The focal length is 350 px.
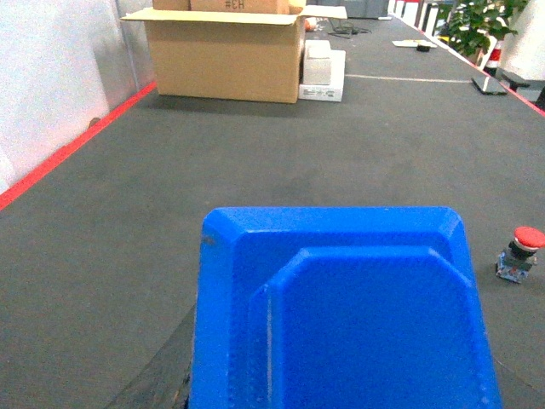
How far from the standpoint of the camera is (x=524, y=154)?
85.3 cm

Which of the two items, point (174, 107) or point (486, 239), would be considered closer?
point (486, 239)

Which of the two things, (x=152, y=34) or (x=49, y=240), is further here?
(x=152, y=34)

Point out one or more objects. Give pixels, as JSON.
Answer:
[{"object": "blue bin", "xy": [341, 298]}]

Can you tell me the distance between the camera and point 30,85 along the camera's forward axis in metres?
0.745

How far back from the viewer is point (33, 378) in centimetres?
38.2

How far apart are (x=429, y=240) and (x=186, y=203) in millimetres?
630

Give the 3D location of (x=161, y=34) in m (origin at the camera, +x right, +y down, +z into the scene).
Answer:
(-0.350, -0.526, 1.004)

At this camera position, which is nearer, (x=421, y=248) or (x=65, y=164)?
(x=421, y=248)

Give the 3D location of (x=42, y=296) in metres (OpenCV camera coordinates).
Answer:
(-0.329, 0.115, 0.472)

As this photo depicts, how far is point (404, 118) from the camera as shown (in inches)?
40.32

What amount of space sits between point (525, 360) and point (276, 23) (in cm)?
83.6

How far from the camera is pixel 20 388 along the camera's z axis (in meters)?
0.374

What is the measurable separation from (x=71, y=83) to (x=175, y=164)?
1.242 ft

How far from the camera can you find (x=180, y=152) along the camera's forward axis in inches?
32.52

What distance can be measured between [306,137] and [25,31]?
2.164 feet

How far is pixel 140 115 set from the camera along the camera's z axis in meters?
1.008

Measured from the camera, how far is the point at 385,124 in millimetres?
985
